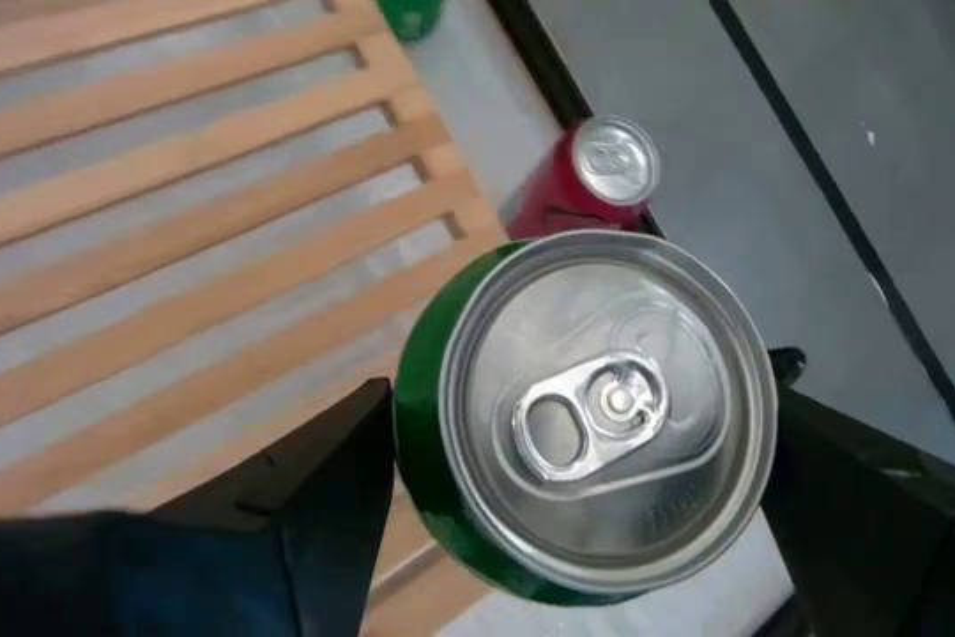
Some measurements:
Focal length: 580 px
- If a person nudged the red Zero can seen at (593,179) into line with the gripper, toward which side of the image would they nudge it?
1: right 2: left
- 2
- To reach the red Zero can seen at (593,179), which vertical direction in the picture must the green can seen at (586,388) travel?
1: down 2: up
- 2
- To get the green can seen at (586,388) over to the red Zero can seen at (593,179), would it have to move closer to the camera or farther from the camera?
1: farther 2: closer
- 1
